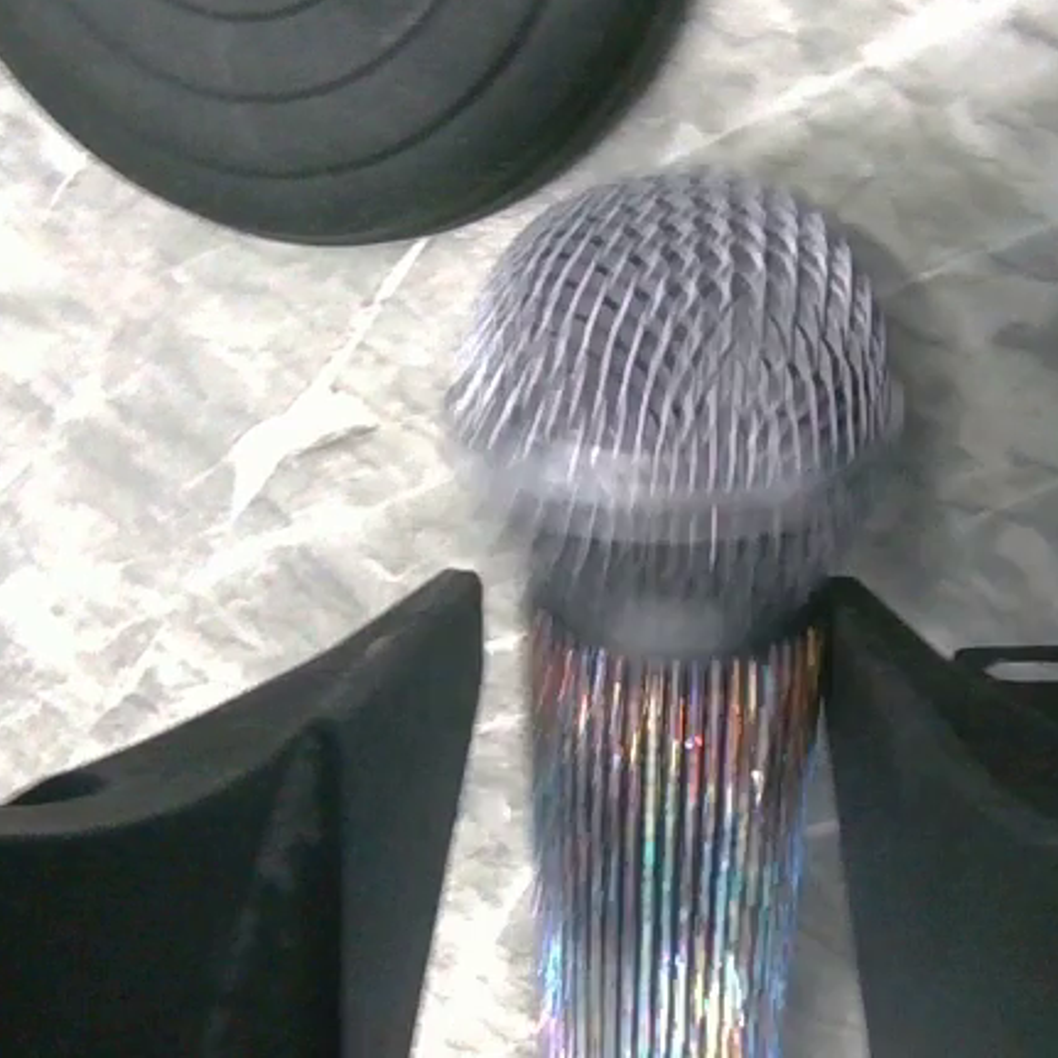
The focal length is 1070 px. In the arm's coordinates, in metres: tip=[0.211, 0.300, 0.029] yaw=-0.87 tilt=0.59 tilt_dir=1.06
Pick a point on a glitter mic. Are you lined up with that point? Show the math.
Glitter mic: at (673, 401)
Where the gripper would land: (648, 597)
Offset right in the picture ≈ 0.009 m
Offset up in the picture ≈ 0.034 m
Picture right, in the arm's axes = (cos(yaw), sin(yaw)) = (cos(-0.87), sin(-0.87)) = (0.645, -0.764)
Picture up, in the arm's axes = (-sin(yaw), cos(yaw)) = (0.764, 0.645)
Move = offset right × picture right + offset up × picture up = 0.009 × (0.645, -0.764) + 0.034 × (0.764, 0.645) = (0.032, 0.015) m
Target = tip + move = (0.211, 0.300) + (0.032, 0.015) = (0.243, 0.315) m
Distance to move = √(0.032² + 0.015²) = 0.035 m
Lined up (within 0.02 m)? 0.035 ≥ 0.02, so no
